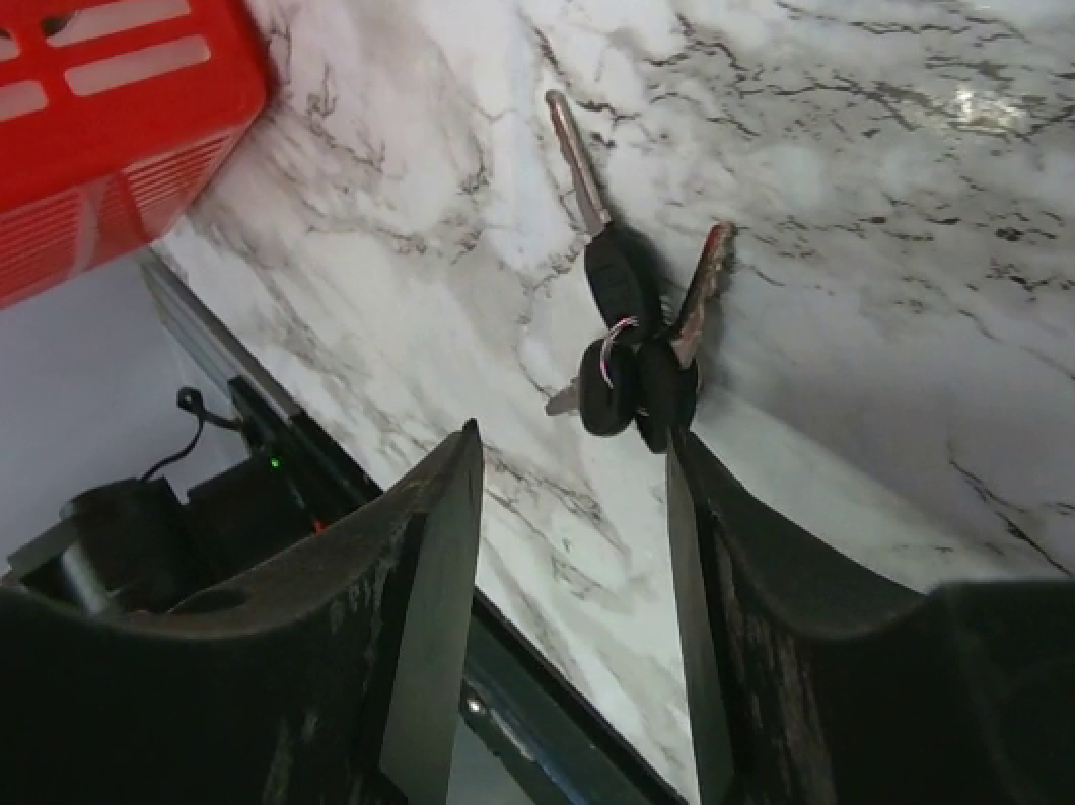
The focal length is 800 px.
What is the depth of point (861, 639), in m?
0.042
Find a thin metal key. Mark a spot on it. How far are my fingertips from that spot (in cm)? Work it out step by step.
Where the fingertips would meet: at (573, 452), depth ~ 14.9 cm
Thin metal key: at (621, 266), depth ~ 16.3 cm
Forward = object depth - fingertip depth = 16.3 - 14.9 = 1.4 cm
Right of the fingertips ~ 0.9 cm
Down from the fingertips ~ -3.6 cm
Total distance = sqrt(forward**2 + right**2 + down**2) = sqrt(1.4**2 + 0.9**2 + (-3.6)**2) = 4.0 cm
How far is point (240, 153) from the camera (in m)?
0.339
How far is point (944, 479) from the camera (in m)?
0.132
